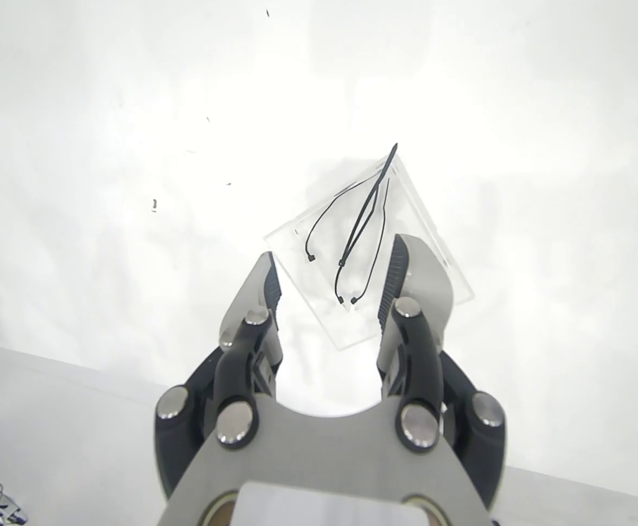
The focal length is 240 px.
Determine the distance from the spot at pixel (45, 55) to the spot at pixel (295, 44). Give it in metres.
0.213 m
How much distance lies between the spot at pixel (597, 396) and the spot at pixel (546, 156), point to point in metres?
0.180 m
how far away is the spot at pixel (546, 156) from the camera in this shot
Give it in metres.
0.135 m
